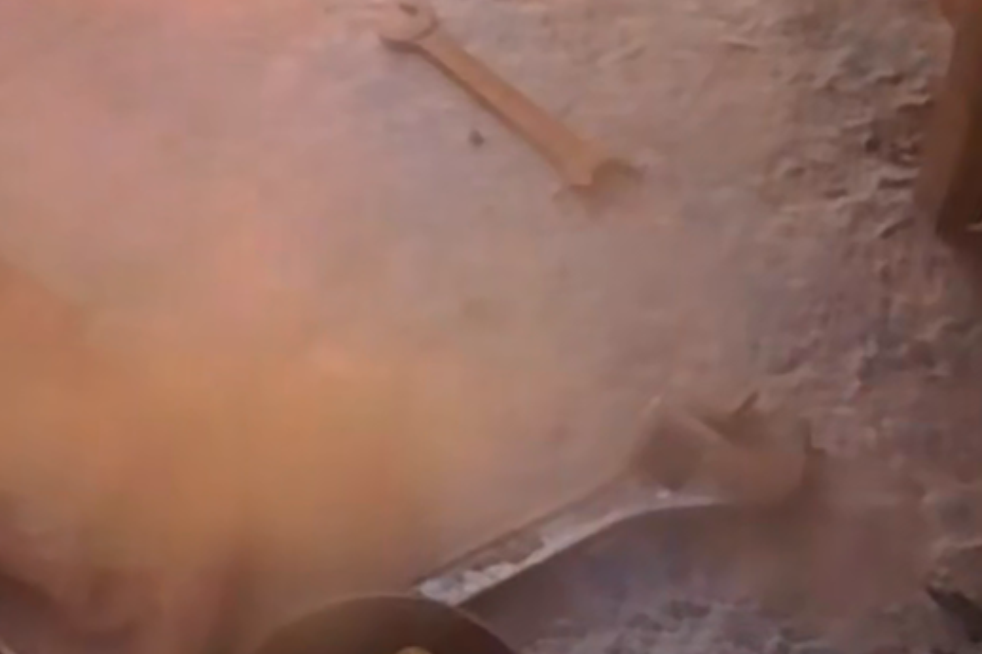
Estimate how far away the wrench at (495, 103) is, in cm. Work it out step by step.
Edge pixels: (386, 13), (614, 189)
Physical size parallel to the image plane ~ 16.2 cm
Apparent size = sqrt((614 - 386)**2 + (189 - 13)**2) = 288 px
Focal length ~ 1360 px
Depth = focal length * physical size / apparent size = 1360 * 16.2 / 288 = 76.5 cm
